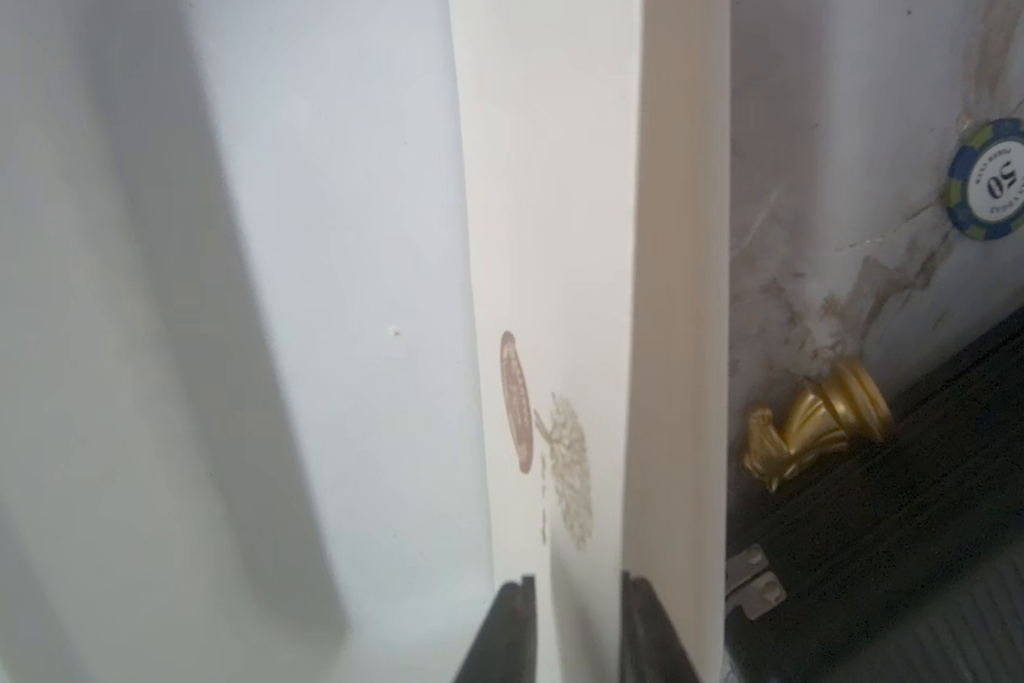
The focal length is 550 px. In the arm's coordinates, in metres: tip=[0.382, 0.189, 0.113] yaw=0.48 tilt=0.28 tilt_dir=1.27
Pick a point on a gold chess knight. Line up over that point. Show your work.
Gold chess knight: pixel (811, 426)
Where the gripper would land: (579, 609)
Offset right in the picture ≈ 0.098 m
Offset up in the picture ≈ -0.016 m (measured in the arm's xy plane; from this camera angle, the point appears above the landing spot)
Picture right, in the arm's axes = (cos(yaw), sin(yaw)) = (cos(0.48), sin(0.48)) = (0.887, 0.462)
Picture up, in the arm's axes = (-sin(yaw), cos(yaw)) = (-0.462, 0.887)
Move = offset right * picture right + offset up * picture up = 0.098 * (0.887, 0.462) + (-0.016) * (-0.462, 0.887) = (0.094, 0.031) m
Target = tip + move = (0.382, 0.189) + (0.094, 0.031) = (0.476, 0.220) m
Length of the move = sqrt(0.094^2 + 0.031^2) = 0.099 m
Lined up to begin with (within 0.02 m)? 0.099 >= 0.02, so no
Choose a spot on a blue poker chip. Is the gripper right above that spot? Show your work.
Blue poker chip: pixel (998, 178)
Where the gripper would land: (579, 609)
Offset right in the picture ≈ 0.168 m
Offset up in the picture ≈ 0.063 m
Picture right, in the arm's axes = (cos(yaw), sin(yaw)) = (cos(0.48), sin(0.48)) = (0.887, 0.462)
Picture up, in the arm's axes = (-sin(yaw), cos(yaw)) = (-0.462, 0.887)
Move = offset right * picture right + offset up * picture up = 0.168 * (0.887, 0.462) + 0.063 * (-0.462, 0.887) = (0.120, 0.133) m
Target = tip + move = (0.382, 0.189) + (0.120, 0.133) = (0.502, 0.322) m
Length of the move = sqrt(0.120^2 + 0.133^2) = 0.179 m
Lined up (within 0.02 m)? 0.179 >= 0.02, so no
